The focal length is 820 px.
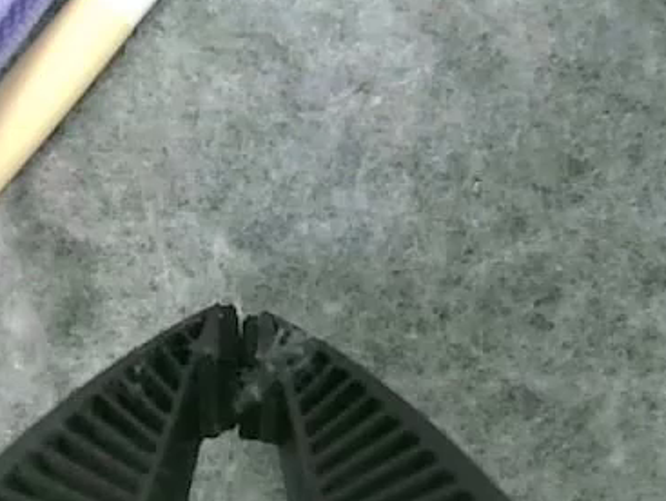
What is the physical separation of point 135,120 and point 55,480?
6.6cm

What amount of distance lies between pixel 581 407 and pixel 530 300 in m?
0.019

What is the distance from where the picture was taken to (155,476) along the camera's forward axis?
9.3 cm

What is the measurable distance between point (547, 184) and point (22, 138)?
0.088 meters

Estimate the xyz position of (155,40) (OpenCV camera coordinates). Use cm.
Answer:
(-3.1, -3.6, 14.0)

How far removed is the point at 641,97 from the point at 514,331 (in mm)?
47

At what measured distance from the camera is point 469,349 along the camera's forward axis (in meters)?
0.139

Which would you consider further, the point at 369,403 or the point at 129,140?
the point at 129,140

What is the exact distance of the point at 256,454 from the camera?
13.6 cm

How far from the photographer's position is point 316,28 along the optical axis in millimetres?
142

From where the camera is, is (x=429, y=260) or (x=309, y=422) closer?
(x=309, y=422)

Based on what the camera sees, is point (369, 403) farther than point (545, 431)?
No

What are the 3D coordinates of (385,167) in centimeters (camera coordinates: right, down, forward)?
(0.9, -1.4, 14.1)

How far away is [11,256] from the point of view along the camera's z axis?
13.5 cm

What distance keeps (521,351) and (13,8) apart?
9.8 cm

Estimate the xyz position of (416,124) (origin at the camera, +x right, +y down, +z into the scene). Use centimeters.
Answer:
(1.5, -2.2, 14.1)

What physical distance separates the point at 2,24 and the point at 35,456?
0.066 m

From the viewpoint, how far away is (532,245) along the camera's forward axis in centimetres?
14.1

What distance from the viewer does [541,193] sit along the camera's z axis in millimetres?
142

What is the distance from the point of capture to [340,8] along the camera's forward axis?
0.142m

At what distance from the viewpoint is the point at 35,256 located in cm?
13.6
